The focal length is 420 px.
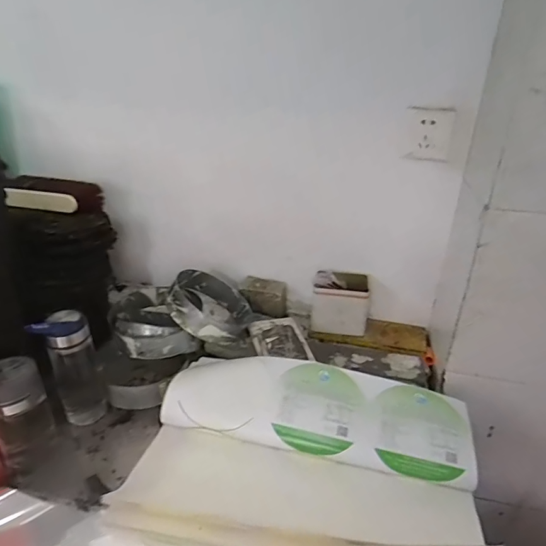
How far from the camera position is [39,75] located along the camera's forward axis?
96.0 centimetres

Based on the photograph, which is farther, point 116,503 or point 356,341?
point 356,341

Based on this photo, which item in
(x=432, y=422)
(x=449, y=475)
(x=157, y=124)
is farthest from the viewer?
(x=157, y=124)

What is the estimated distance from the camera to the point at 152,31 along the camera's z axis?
90.0cm

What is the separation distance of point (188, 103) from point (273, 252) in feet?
1.280

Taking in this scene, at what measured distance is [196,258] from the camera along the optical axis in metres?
1.057

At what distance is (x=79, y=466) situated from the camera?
65.4cm

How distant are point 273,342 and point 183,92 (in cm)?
58.7

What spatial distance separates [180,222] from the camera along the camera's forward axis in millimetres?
1044

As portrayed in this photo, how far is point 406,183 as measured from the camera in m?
0.839

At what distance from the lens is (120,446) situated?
2.259 feet

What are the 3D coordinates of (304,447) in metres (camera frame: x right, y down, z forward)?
(0.049, 0.275, 0.661)

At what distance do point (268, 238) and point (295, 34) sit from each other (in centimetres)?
43.9

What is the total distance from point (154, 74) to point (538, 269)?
0.873 metres

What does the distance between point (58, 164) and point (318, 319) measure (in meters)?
0.735

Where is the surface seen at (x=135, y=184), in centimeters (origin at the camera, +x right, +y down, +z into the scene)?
(-33.8, -21.8, 102.9)

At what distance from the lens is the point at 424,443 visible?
0.655 metres

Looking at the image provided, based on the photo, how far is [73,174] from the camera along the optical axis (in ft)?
3.384

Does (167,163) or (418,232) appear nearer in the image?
(418,232)

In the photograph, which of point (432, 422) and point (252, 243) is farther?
point (252, 243)

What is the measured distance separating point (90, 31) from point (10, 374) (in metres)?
0.740

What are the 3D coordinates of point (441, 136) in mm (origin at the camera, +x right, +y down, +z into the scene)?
(312, -253, 778)

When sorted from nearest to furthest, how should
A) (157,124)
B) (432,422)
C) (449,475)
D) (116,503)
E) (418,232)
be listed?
(116,503) < (449,475) < (432,422) < (418,232) < (157,124)
